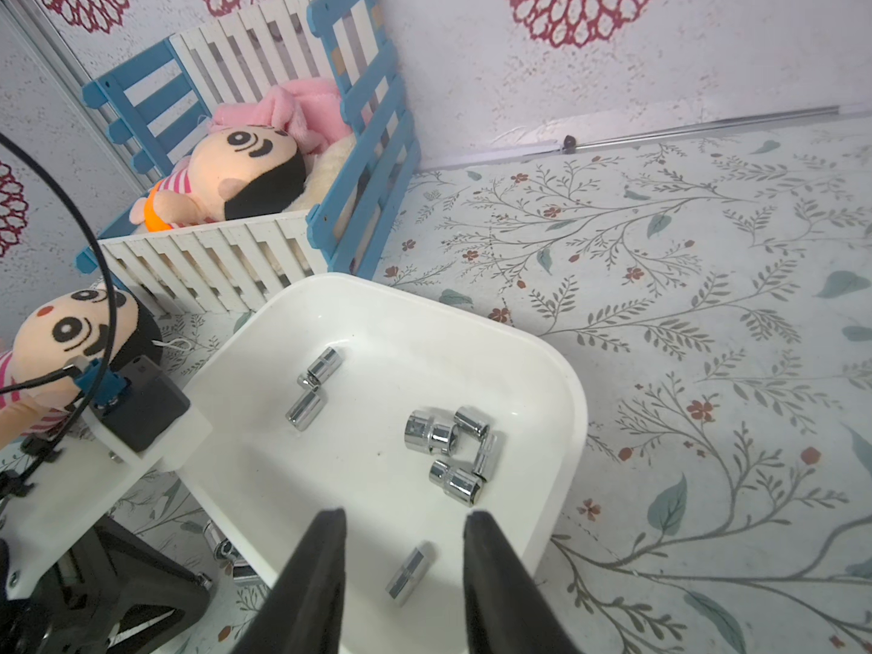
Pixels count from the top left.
When the wrist drifts right in the image from above the striped plush doll @ (62, 331), is it going toward or away from the toy crib @ (207, 268)? Format: JSON
=> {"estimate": "toward"}
Would shoving the striped plush doll @ (62, 331) rightward bring it closer to the middle of the picture? Format: JSON
=> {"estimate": "yes"}
Going by the picture, should the toy crib @ (207, 268) be shifted left or right to make it less off-centre? Format: JSON
=> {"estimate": "right"}
